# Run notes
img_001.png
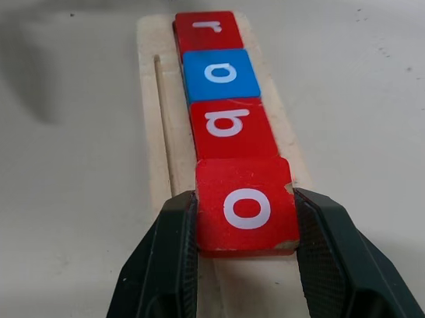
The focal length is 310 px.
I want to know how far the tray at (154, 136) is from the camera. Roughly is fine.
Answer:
Around 5 inches
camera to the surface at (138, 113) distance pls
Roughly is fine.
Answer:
Around 5 inches
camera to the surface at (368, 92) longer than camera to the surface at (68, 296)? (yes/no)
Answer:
Yes
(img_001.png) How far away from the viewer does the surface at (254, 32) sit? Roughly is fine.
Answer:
Around 7 inches
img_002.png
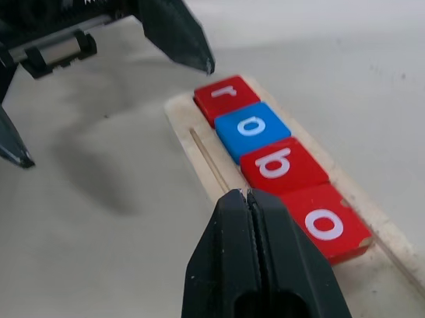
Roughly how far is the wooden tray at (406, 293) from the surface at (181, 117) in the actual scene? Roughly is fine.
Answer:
Around 5 inches
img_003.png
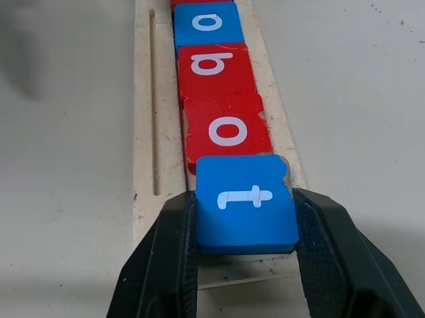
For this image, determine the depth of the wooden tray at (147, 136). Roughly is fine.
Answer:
Around 5 inches
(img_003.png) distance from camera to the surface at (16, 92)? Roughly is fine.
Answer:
Around 5 inches
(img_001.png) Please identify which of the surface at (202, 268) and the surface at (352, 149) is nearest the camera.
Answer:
The surface at (202, 268)
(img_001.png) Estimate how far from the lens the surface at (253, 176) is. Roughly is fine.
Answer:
Around 4 inches
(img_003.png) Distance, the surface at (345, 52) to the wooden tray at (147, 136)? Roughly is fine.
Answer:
Around 4 inches
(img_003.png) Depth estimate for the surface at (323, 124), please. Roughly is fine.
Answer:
Around 5 inches
